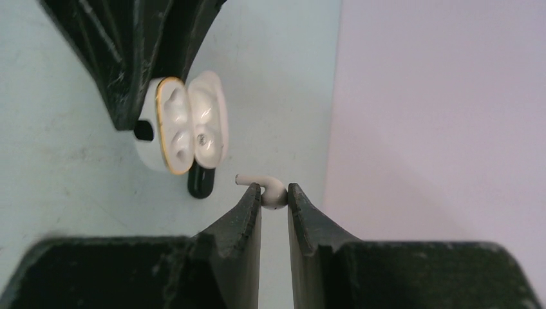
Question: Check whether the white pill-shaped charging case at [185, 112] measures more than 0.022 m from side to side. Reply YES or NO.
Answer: YES

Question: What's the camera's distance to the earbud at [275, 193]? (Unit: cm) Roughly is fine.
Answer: approx. 14 cm

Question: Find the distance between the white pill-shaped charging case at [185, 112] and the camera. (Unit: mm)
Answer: approx. 151 mm

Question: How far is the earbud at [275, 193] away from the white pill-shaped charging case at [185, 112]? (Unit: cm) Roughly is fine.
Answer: approx. 7 cm

